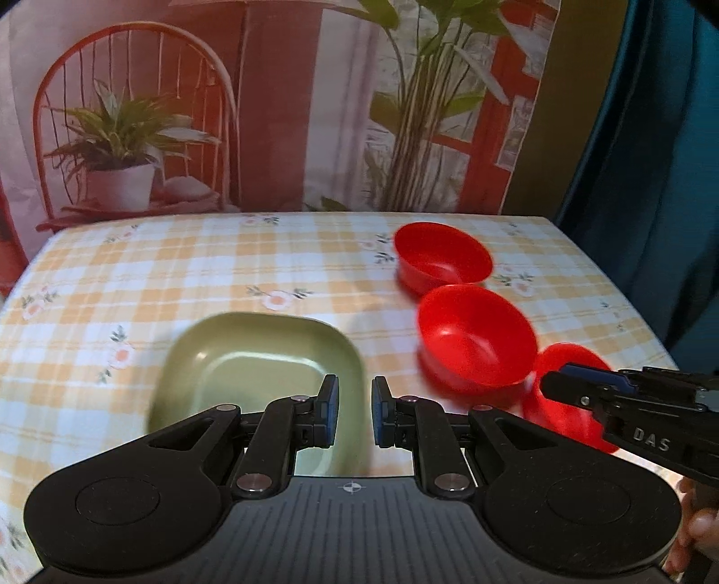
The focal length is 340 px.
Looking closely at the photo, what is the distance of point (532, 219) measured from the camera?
555 mm

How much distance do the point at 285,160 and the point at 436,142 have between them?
23.5 centimetres

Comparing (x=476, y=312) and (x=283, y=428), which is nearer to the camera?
(x=283, y=428)

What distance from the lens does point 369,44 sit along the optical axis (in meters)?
0.356

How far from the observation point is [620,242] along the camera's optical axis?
43.0 cm

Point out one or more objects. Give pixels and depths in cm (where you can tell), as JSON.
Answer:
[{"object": "green square plate", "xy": [252, 359], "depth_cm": 24.3}, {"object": "dark blue curtain", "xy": [652, 179]}, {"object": "table", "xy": [180, 269], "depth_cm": 33.1}]

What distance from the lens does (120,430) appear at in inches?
7.67

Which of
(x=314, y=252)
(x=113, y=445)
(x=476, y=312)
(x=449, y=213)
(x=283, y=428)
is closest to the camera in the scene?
(x=283, y=428)

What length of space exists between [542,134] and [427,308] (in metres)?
0.470

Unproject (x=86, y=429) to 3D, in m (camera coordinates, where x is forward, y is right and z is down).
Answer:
(0.186, -0.206, 0.097)

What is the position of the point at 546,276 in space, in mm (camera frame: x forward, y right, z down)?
(408, 267, -37)

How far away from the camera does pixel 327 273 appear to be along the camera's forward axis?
1.164 feet

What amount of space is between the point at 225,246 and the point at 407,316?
0.719ft

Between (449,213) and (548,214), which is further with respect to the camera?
(548,214)

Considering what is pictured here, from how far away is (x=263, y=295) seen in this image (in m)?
0.319

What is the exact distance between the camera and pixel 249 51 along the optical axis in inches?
13.28

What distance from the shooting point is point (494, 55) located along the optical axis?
0.373 metres

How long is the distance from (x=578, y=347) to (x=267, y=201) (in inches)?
18.71
